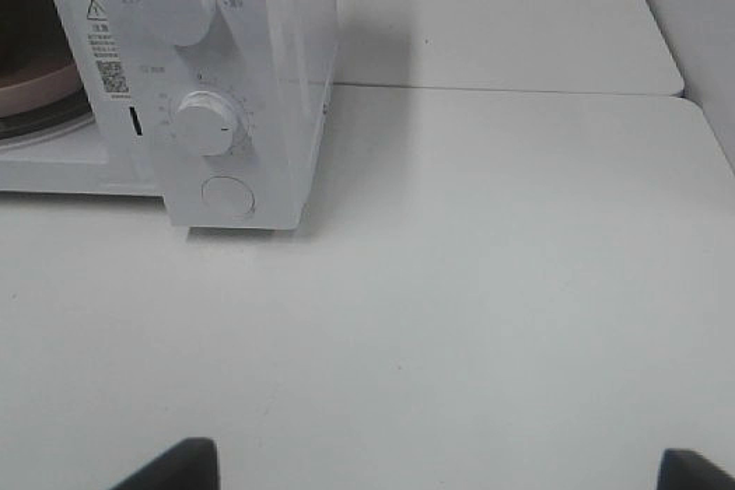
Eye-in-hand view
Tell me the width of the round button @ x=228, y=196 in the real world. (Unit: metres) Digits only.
0.036
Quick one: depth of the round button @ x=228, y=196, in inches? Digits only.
19.4
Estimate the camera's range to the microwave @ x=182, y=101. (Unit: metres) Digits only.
0.438
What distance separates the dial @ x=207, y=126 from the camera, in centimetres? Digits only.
43.7
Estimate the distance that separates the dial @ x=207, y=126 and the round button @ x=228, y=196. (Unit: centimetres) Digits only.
6.6
